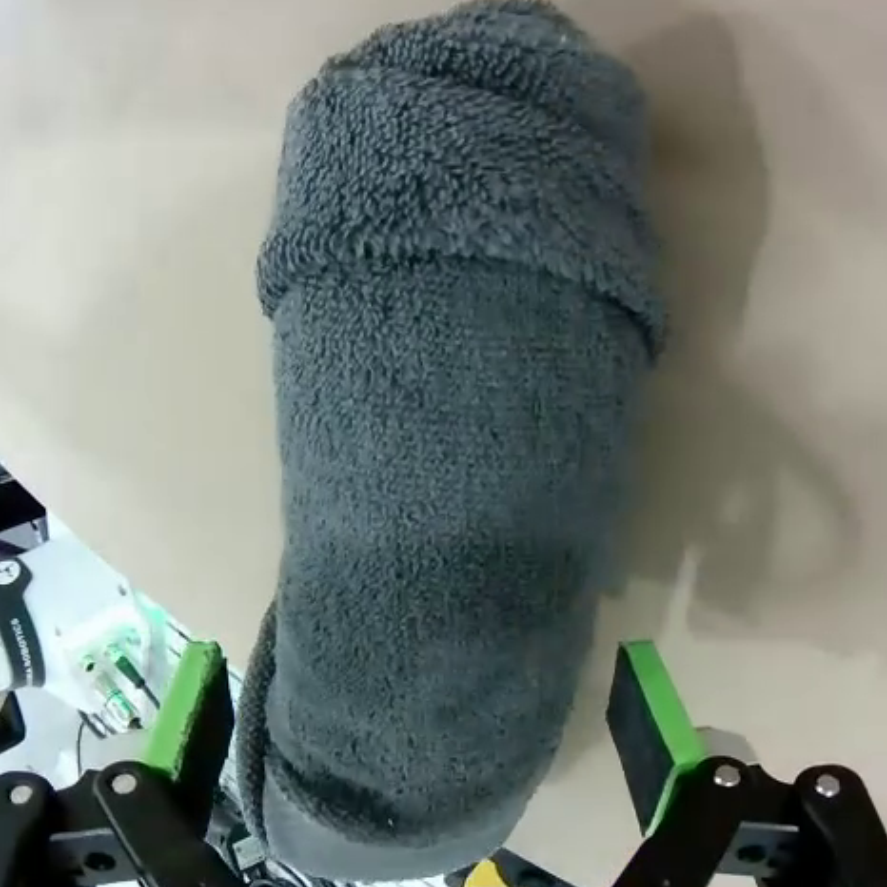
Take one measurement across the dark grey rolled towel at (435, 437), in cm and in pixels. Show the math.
True size ≈ 6.4 cm
Endpoints: (278, 430), (632, 446)
Size in the image = √((632 − 278)² + (446 − 430)²) = 354 px
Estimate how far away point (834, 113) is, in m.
0.114
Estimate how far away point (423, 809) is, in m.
0.134
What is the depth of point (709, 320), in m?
0.144
